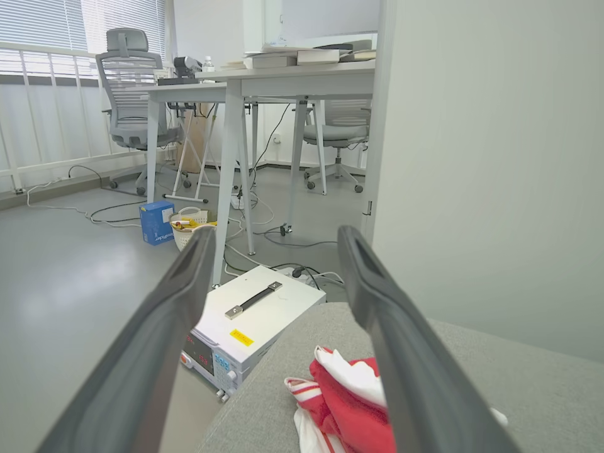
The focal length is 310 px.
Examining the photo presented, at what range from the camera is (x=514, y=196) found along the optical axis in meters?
0.583

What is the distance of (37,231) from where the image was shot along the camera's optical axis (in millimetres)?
1615

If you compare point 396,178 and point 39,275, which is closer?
point 396,178

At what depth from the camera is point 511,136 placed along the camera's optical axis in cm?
55.3

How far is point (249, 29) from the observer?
2.413 meters

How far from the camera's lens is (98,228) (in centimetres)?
169.2

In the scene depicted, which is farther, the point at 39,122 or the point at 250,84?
the point at 39,122

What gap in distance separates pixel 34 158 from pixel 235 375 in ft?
8.098

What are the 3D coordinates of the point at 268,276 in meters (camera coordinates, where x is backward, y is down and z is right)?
(-0.942, 0.153, -0.105)

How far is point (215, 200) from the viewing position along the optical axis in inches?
88.53

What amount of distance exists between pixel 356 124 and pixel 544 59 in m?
2.277

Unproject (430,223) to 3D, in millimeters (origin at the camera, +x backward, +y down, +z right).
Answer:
(-665, -7, 260)

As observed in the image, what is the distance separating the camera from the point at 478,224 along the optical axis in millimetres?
626

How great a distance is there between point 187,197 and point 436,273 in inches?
77.02

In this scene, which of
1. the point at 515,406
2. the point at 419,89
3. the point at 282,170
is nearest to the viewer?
the point at 515,406

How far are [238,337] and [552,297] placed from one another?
0.624 metres

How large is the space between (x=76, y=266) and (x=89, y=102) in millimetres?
1714

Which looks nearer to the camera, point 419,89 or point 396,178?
point 419,89

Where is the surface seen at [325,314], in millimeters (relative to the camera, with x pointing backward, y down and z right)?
(-507, 142, 37)

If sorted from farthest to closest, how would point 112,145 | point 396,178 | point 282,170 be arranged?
1. point 282,170
2. point 112,145
3. point 396,178

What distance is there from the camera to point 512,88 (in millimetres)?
528

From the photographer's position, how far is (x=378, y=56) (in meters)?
0.604

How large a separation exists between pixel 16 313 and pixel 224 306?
0.841 m
